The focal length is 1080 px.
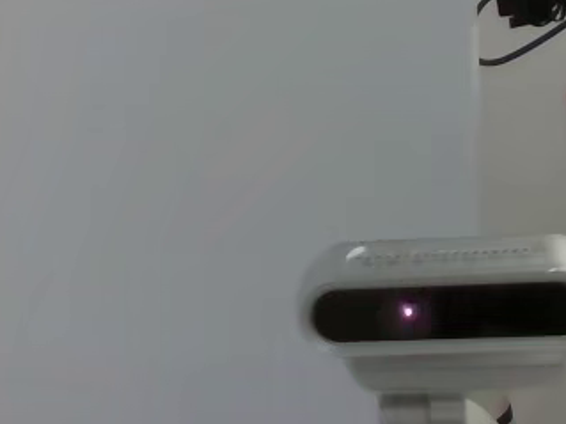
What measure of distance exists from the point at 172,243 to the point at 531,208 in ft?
3.441

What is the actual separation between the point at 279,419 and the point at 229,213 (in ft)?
0.491

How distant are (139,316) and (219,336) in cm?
6.0

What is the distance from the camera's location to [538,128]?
1727mm

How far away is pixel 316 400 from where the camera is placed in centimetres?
74.8

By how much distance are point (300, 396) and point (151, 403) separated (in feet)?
0.348

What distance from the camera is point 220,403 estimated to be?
0.758 m

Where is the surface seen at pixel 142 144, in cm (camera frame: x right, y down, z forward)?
(-10.2, -4.9, 79.1)

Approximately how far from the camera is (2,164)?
806mm

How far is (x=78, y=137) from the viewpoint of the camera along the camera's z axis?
0.800m

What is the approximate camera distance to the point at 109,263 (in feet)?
2.568

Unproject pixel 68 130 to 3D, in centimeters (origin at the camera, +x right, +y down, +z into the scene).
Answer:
(-15.8, -6.0, 80.2)

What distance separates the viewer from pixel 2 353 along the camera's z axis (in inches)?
30.86

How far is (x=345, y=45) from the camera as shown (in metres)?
0.776

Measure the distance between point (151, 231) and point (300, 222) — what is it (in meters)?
0.109

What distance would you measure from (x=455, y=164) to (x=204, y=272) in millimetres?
193

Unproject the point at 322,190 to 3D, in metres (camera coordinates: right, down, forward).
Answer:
(0.028, -0.015, 0.766)

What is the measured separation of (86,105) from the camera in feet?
2.632
